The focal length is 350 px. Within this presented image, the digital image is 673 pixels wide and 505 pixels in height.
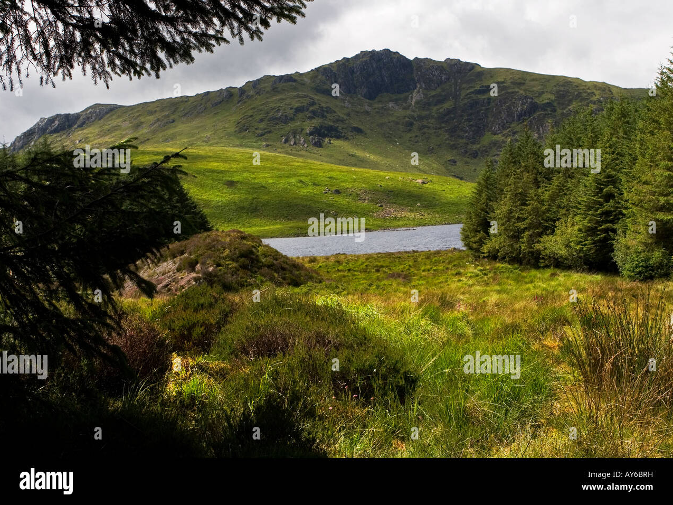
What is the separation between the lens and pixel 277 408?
350 cm

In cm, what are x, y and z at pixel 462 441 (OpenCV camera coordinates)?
(118, 176, 327)

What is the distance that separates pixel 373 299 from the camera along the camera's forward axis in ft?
38.7

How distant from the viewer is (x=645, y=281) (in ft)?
64.3

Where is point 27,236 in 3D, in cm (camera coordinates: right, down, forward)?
(-220, -11, 249)

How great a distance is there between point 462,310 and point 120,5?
31.2 ft

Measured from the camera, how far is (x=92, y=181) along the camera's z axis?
296 centimetres

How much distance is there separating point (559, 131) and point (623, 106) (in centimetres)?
1361

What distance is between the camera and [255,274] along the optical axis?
50.8 ft

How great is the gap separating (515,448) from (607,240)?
28510mm

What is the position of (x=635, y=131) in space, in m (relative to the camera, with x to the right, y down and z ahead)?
(22.09, -8.93, 25.85)

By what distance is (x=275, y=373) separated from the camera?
4448 millimetres

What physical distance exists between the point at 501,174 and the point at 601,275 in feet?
68.5

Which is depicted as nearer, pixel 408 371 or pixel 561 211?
pixel 408 371

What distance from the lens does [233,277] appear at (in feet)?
46.8

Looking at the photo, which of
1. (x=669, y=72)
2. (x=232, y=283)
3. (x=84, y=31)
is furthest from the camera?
(x=669, y=72)

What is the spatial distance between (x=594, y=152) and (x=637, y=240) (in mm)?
8585

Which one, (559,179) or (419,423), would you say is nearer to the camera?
(419,423)

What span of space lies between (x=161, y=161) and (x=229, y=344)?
3438 millimetres

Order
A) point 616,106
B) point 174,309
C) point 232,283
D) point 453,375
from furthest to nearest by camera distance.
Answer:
1. point 616,106
2. point 232,283
3. point 174,309
4. point 453,375

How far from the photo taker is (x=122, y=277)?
9.93 ft

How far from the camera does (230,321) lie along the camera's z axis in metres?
6.73
